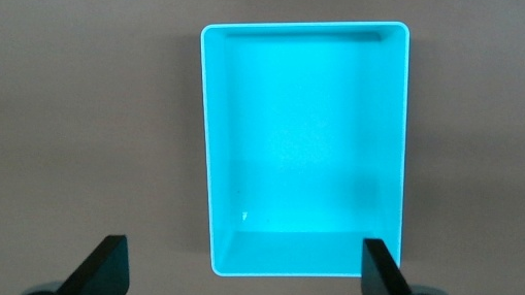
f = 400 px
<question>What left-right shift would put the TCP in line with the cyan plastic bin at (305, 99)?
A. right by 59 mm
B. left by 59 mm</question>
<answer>A</answer>
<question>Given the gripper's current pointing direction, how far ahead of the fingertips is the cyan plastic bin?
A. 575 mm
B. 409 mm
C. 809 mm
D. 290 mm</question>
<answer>B</answer>
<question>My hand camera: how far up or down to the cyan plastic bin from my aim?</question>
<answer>Up by 16 mm</answer>
